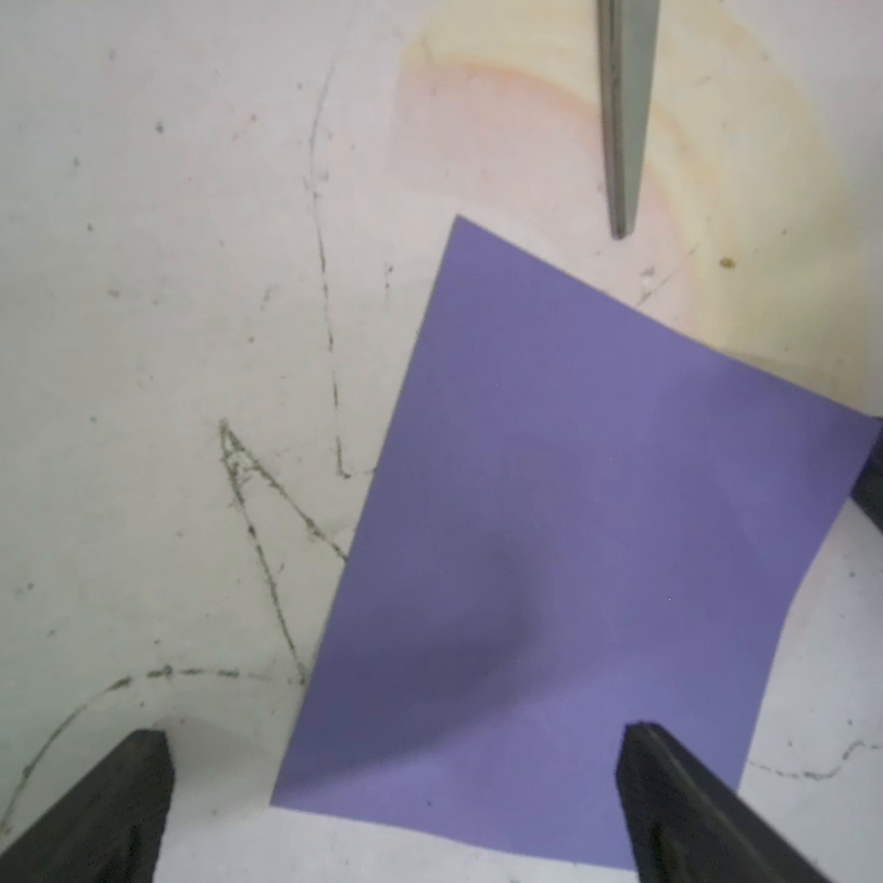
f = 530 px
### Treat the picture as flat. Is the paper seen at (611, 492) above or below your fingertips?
above

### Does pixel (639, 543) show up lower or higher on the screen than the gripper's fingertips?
higher

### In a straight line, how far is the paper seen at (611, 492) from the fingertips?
approximately 7.0 centimeters

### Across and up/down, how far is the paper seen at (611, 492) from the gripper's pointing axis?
4.9 centimeters right; 2.8 centimeters up

